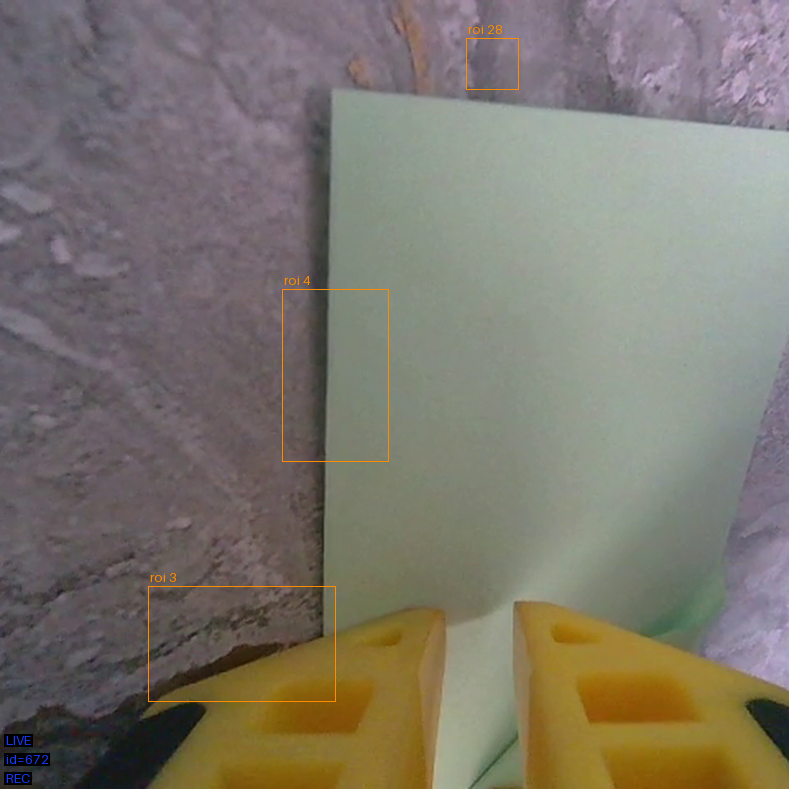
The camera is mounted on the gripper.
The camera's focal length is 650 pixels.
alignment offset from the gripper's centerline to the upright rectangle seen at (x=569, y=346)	Right: 13 millimeters / up: 41 millimeters.
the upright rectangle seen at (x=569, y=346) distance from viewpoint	85 millimeters.
